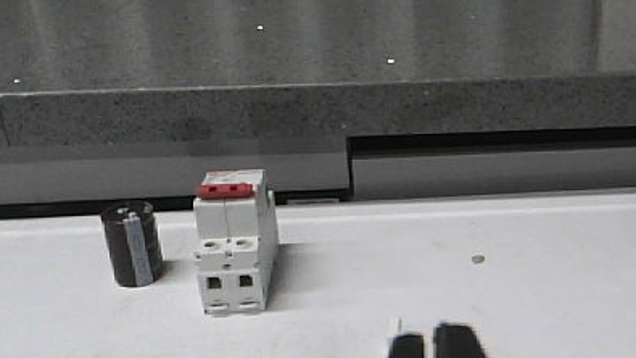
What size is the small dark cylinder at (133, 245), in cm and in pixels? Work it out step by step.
Real size: about 5.1 cm
Edge pixels: (124, 202), (143, 284)
Size in the image = sqrt((143 - 124)^2 + (284 - 202)^2) = 84 px
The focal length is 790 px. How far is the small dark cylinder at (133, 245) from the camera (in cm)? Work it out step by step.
Distance = focal length * real size / size in the image = 790 * 5.1 / 84 = 48.0 cm
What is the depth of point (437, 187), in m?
0.594
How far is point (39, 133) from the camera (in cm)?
55.0
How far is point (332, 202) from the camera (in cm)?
59.1
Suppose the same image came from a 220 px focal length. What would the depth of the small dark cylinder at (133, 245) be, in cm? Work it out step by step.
Distance = focal length * real size / size in the image = 220 * 5.1 / 84 = 13.4 cm
